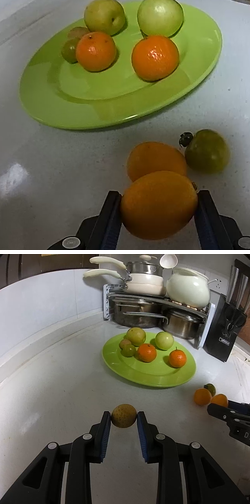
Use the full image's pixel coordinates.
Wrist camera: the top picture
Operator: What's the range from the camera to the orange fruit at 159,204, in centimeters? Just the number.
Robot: 10
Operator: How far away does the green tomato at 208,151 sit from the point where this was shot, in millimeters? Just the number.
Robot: 141
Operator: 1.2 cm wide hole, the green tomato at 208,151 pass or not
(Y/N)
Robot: N
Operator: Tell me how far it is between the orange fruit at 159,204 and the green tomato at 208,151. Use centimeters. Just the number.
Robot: 5
